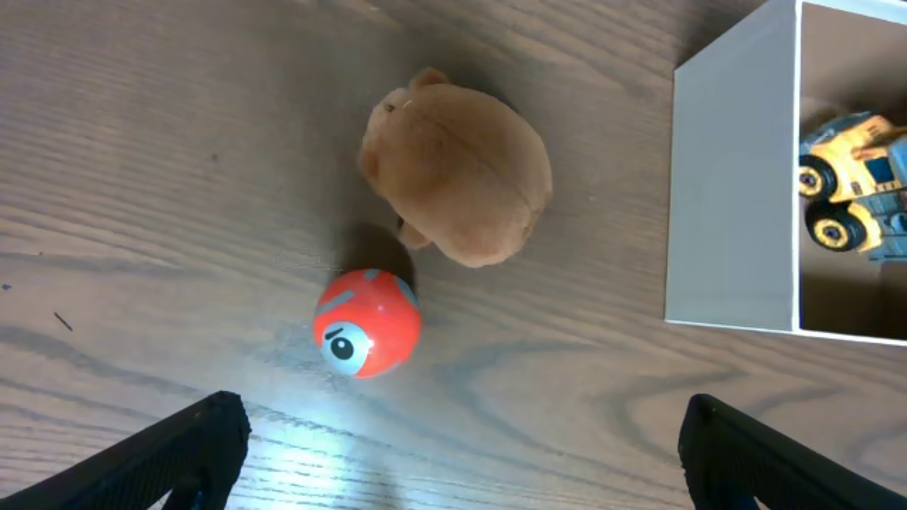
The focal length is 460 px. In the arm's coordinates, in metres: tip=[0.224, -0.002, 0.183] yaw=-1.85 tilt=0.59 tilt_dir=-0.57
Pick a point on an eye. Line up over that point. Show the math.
Eye: at (343, 347)
Going straight down, the gripper lands at: (400, 350)
Error right in the image ≈ -0.028 m
Error up in the image ≈ 0.001 m
Image right, in the arm's axes = (cos(yaw), sin(yaw)) = (cos(-1.85), sin(-1.85)) = (-0.276, -0.961)
Image up, in the arm's axes = (-sin(yaw), cos(yaw)) = (0.961, -0.276)
Move = error right × image right + error up × image up = -0.028 × (-0.276, -0.961) + 0.001 × (0.961, -0.276) = (0.009, 0.027) m
Goal = tip + move = (0.224, -0.002) + (0.009, 0.027) = (0.233, 0.025) m
Length of the move = √(0.009² + 0.027²) = 0.028 m
Already lined up (within 0.02 m)? 0.028 ≥ 0.02, so no
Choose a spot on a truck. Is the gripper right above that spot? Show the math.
Truck: at (852, 184)
Going straight down, the gripper lands at: (400, 350)
Error right in the image ≈ 0.295 m
Error up in the image ≈ 0.104 m
Image right, in the arm's axes = (cos(yaw), sin(yaw)) = (cos(-1.85), sin(-1.85)) = (-0.276, -0.961)
Image up, in the arm's axes = (-sin(yaw), cos(yaw)) = (0.961, -0.276)
Move = error right × image right + error up × image up = 0.295 × (-0.276, -0.961) + 0.104 × (0.961, -0.276) = (0.019, -0.312) m
Goal = tip + move = (0.224, -0.002) + (0.019, -0.312) = (0.243, -0.314) m
Length of the move = √(0.019² + (-0.312)²) = 0.313 m
Lined up (within 0.02 m)? 0.313 ≥ 0.02, so no
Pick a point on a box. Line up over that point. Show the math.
Box: at (730, 184)
Going straight down, the gripper lands at: (400, 350)
Error right in the image ≈ 0.191 m
Error up in the image ≈ 0.095 m
Image right, in the arm's axes = (cos(yaw), sin(yaw)) = (cos(-1.85), sin(-1.85)) = (-0.276, -0.961)
Image up, in the arm's axes = (-sin(yaw), cos(yaw)) = (0.961, -0.276)
Move = error right × image right + error up × image up = 0.191 × (-0.276, -0.961) + 0.095 × (0.961, -0.276) = (0.039, -0.210) m
Goal = tip + move = (0.224, -0.002) + (0.039, -0.210) = (0.263, -0.212) m
Length of the move = √(0.039² + (-0.210)²) = 0.214 m
Already lined up (within 0.02 m)? 0.214 ≥ 0.02, so no
